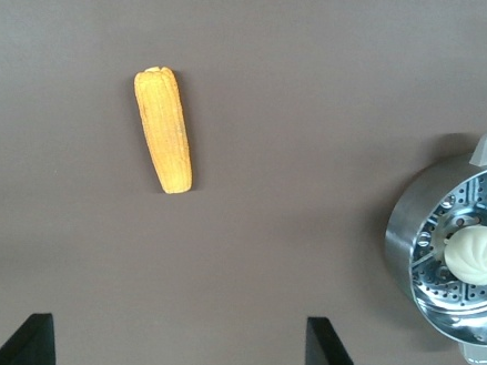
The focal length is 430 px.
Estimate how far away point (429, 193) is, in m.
0.514
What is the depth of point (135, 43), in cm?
52.8
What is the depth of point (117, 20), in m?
0.521
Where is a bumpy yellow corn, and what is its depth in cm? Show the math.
Position in the image: (156, 84)
Edge pixels: (152, 68), (177, 192)
Size in pixels = sqrt((177 - 152)^2 + (192 - 68)^2) = 126 px
Physical size ≈ 15.3 cm
Distance from the camera = focal length * physical size / size in pixels = 430 * 15.3 / 126 = 52.2 cm
